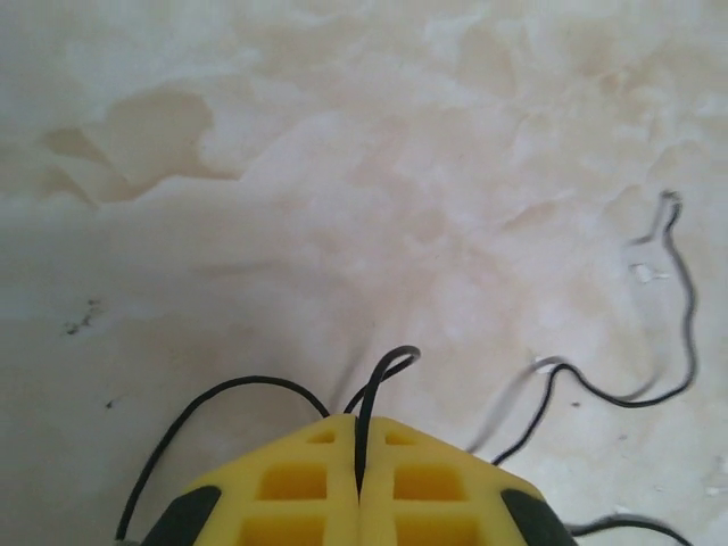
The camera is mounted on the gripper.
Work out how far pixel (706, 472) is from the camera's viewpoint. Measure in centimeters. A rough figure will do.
~15 cm
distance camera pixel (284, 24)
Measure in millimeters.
~125 mm
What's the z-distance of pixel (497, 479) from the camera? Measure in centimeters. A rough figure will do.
~7 cm
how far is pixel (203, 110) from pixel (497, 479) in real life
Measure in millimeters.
~108 mm
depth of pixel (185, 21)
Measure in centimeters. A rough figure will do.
~12 cm
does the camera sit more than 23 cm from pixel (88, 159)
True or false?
false
